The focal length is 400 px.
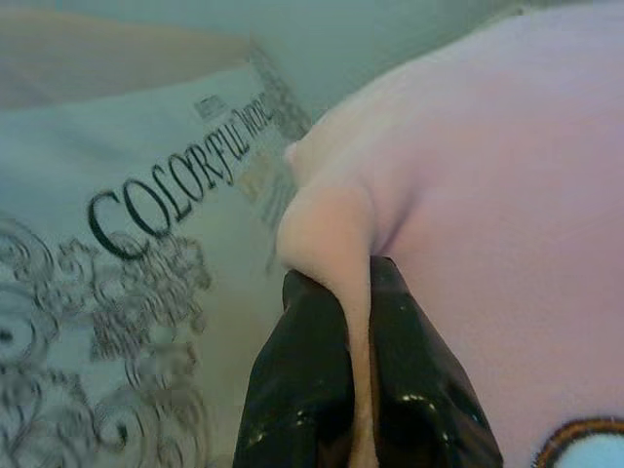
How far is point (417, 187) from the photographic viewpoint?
4.44 inches

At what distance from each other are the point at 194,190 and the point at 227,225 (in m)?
0.06

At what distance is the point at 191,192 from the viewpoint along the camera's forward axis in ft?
1.47

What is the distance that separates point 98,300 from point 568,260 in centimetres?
30.4

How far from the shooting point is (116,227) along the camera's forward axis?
1.095 ft

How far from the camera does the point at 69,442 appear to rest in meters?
0.24

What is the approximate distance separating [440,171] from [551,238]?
0.115 ft

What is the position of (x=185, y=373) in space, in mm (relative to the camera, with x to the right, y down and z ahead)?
(-114, 124, 349)

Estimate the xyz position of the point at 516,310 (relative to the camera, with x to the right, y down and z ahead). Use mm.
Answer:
(48, 18, 94)

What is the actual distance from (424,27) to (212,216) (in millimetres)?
694

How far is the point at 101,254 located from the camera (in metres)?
0.31

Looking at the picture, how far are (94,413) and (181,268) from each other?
0.16 meters

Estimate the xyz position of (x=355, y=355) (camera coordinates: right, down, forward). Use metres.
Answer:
(0.007, 0.020, 0.066)

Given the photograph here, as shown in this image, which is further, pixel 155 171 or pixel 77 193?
pixel 155 171

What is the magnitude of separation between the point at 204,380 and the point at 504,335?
331mm

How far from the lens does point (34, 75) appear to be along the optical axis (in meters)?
0.33

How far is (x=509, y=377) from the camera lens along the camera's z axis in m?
0.08

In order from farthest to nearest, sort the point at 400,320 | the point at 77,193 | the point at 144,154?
the point at 144,154
the point at 77,193
the point at 400,320

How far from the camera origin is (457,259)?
10.3cm

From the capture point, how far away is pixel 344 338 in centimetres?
6.4

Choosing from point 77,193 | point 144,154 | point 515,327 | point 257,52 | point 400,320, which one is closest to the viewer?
point 400,320

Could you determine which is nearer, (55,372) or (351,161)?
(351,161)

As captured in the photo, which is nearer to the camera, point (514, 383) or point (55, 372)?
point (514, 383)
